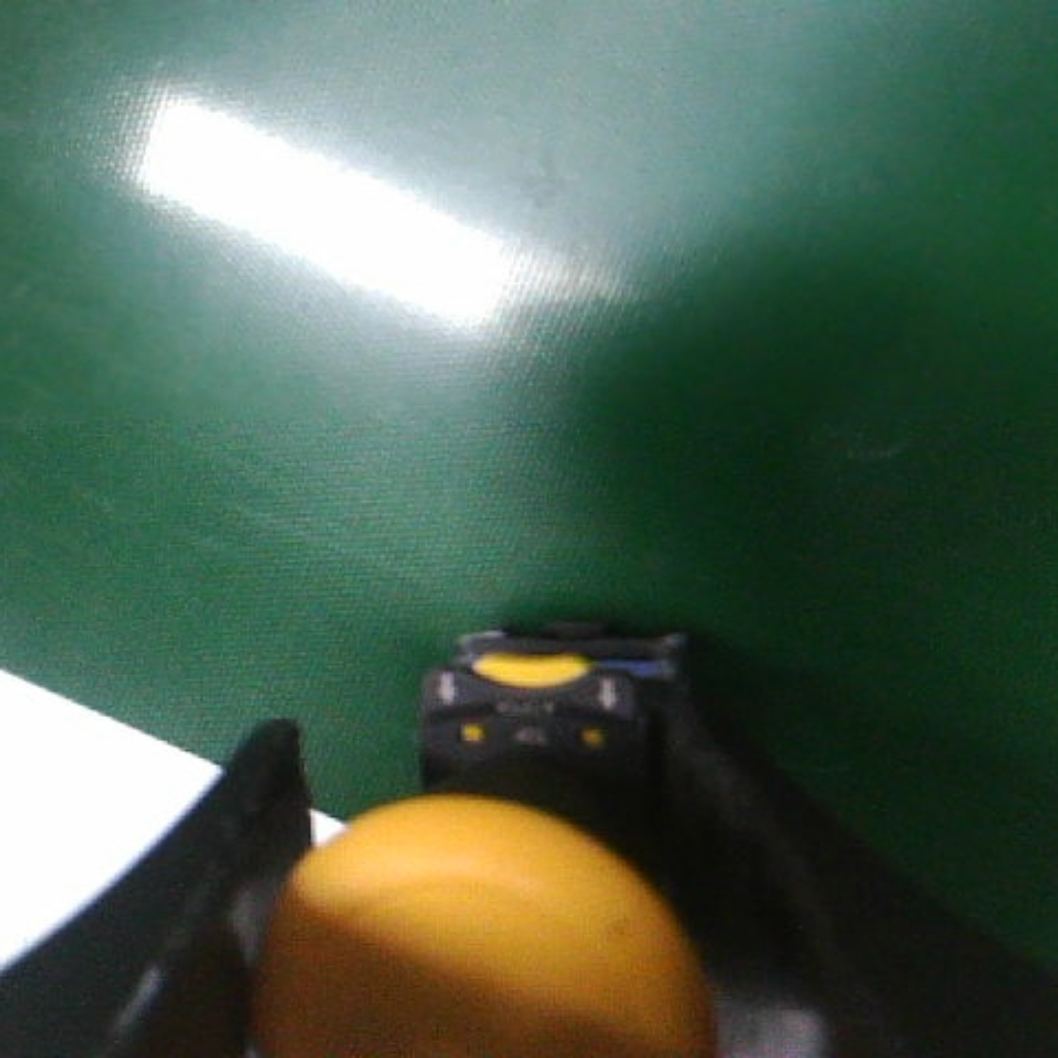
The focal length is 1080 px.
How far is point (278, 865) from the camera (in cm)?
8.8
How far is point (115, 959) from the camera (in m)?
0.072
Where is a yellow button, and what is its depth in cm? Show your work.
Position in the image: (516, 671)
Endpoints: (474, 671), (587, 671)
Size in the image = 587 - 474 = 113 px
True size ≈ 1.3 cm
Depth = focal length × true size / size in the image = 1080 × 1.3 / 113 = 12.4 cm
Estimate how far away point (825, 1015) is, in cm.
6.4
